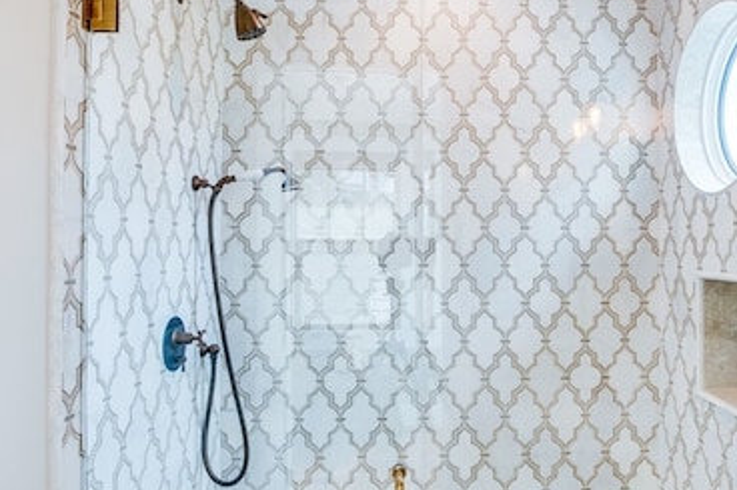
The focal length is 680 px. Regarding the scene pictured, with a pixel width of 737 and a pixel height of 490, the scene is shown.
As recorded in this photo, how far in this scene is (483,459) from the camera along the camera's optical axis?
2171mm

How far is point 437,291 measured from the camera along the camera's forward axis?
83.0 inches

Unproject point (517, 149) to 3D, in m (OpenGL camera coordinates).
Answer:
(0.49, 0.32, -2.18)

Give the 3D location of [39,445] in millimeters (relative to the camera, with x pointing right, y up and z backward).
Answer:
(-667, -410, -1493)

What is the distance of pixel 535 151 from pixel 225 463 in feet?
4.47

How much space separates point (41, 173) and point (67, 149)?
87mm

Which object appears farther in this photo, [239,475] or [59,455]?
[239,475]

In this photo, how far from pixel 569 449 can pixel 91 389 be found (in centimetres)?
145

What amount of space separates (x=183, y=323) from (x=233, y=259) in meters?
0.22

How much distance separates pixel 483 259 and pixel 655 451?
0.87 meters

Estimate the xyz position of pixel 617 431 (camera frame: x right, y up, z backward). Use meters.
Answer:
(0.83, -0.62, -2.19)

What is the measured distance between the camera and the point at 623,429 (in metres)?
2.19

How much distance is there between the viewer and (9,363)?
1391 mm

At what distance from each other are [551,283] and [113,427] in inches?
52.3

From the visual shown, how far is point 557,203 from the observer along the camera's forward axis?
7.15 feet

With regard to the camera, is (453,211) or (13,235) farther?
(453,211)

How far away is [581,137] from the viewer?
216cm

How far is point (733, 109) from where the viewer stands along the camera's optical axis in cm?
205

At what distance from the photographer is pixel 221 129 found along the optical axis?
2026 mm

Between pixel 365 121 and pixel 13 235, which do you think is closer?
pixel 13 235

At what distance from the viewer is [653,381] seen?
2183 millimetres
